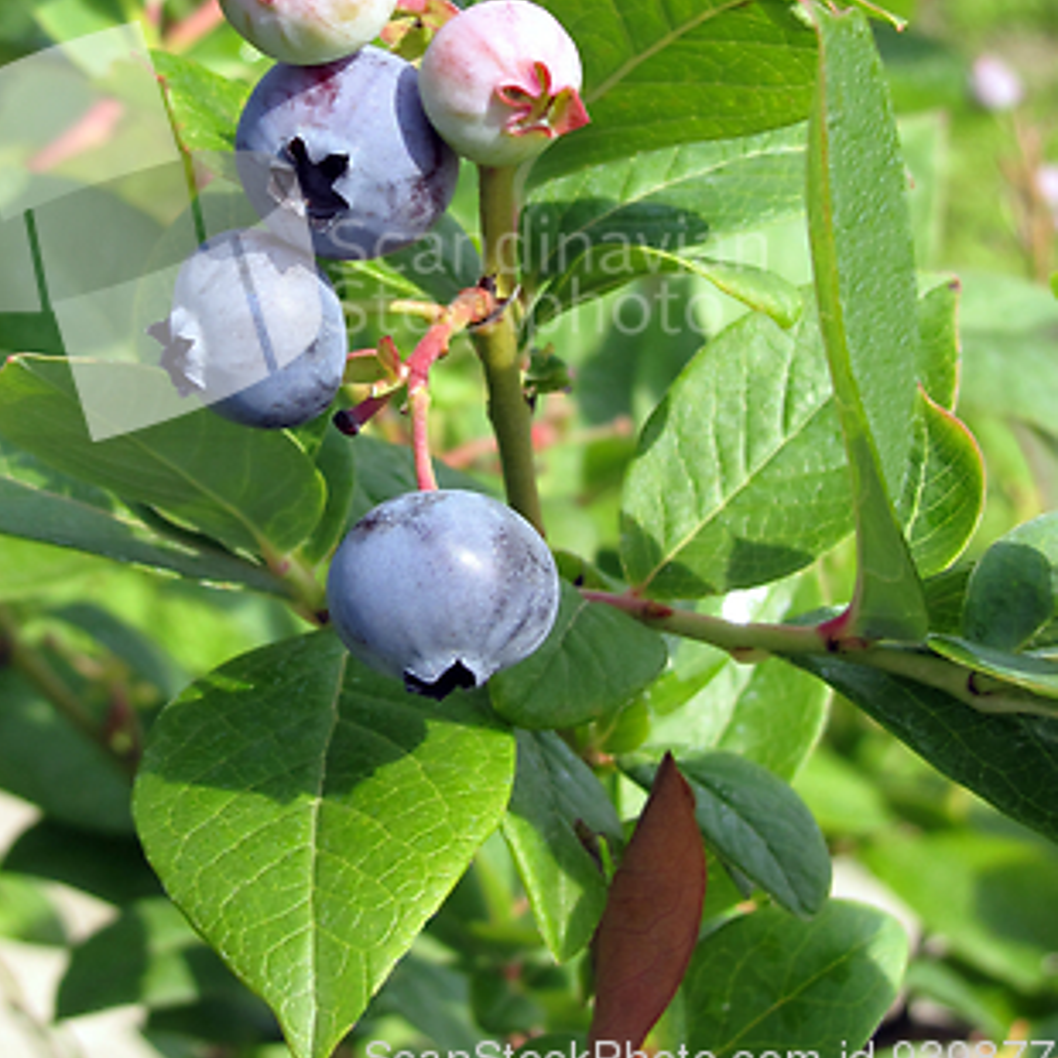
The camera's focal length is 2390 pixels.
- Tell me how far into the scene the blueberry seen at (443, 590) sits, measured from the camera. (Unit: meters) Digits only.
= 0.153
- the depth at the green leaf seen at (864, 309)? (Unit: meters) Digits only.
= 0.151
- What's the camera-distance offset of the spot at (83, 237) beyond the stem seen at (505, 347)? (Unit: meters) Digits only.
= 0.054
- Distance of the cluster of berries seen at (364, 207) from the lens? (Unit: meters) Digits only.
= 0.158
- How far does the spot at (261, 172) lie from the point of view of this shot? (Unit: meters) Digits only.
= 0.160
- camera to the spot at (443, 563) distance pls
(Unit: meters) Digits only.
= 0.153
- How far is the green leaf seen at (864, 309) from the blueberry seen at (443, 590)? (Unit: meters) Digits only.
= 0.032
